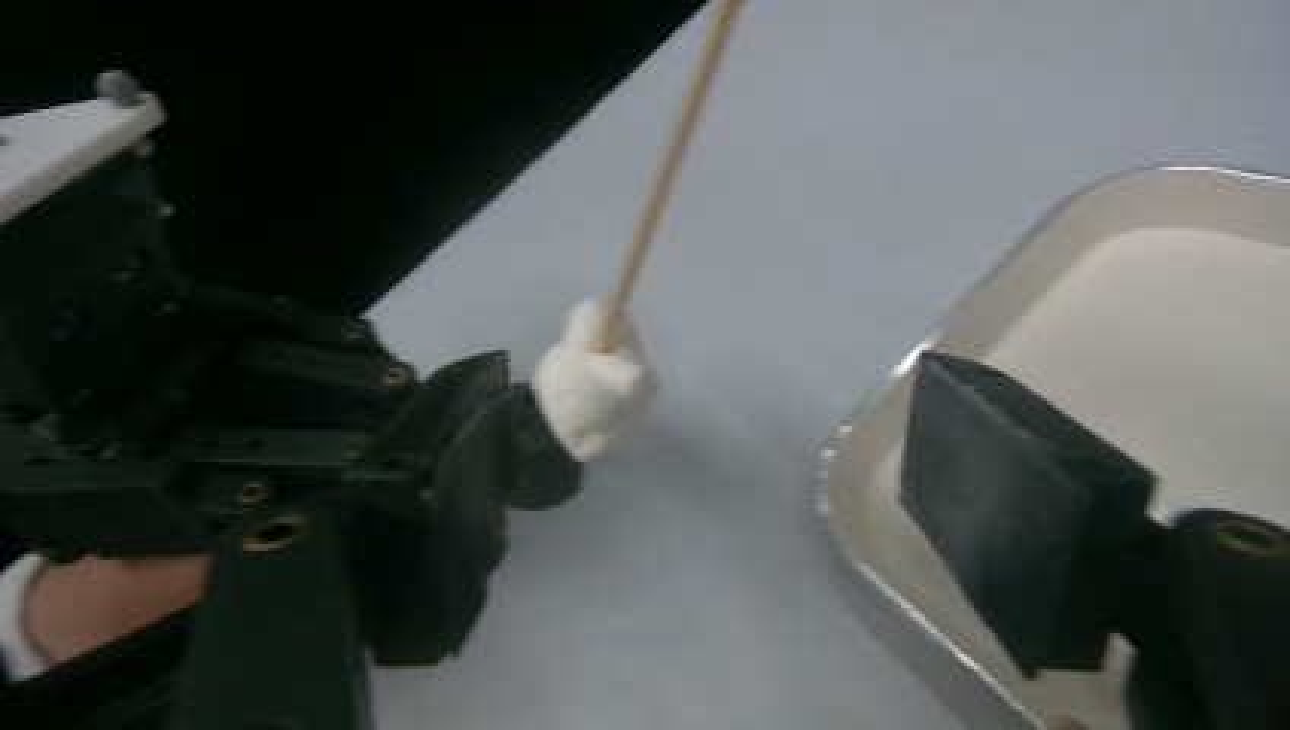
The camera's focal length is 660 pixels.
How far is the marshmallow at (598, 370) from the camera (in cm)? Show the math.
Actual span ≈ 2.6 cm
Edges: (548, 421), (634, 335)
Span in the image = sqrt((634 - 548)^2 + (421 - 335)^2) = 122 px
Depth = focal length * actual span / span in the image = 660 * 2.6 / 122 = 14.1 cm
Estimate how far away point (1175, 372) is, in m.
0.172
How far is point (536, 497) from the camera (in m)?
0.149
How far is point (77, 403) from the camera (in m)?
0.139
